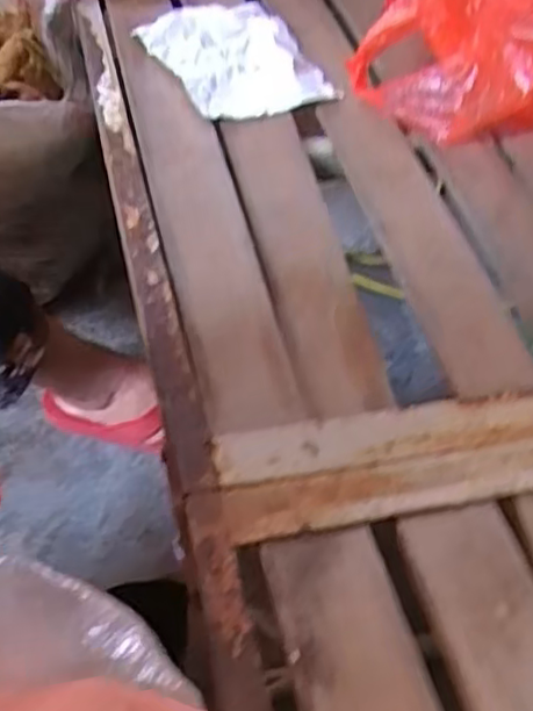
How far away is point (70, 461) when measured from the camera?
2.671ft

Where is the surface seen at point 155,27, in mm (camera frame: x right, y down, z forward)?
(-97, -284, 673)

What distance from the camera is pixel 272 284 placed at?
0.507 m

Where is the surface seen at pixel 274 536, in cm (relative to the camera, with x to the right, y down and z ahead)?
(0.4, 9.2, 38.3)

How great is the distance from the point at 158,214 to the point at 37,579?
11.88 inches

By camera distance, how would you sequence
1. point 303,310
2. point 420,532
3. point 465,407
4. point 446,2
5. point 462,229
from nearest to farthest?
1. point 420,532
2. point 465,407
3. point 303,310
4. point 462,229
5. point 446,2

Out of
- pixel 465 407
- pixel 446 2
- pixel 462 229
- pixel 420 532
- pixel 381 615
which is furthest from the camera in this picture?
pixel 446 2

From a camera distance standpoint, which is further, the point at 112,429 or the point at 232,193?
the point at 112,429

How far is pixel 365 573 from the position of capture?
0.368 meters

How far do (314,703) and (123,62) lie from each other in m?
0.569

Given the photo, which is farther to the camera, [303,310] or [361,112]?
[361,112]

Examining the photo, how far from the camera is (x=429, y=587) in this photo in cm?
36.4

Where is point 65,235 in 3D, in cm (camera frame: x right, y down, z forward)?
(-20.6, -12.3, 78.9)

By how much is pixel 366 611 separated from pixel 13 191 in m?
0.533

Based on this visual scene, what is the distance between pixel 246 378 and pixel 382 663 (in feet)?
0.594

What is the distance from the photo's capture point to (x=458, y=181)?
578mm

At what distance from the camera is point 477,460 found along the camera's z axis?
1.393 feet

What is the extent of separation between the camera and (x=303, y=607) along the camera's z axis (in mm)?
354

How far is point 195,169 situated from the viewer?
580mm

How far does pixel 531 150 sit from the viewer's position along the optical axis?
63.1 centimetres

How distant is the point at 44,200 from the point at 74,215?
0.033 metres

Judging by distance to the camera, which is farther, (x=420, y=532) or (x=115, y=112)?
(x=115, y=112)

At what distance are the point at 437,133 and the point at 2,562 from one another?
1.572 ft
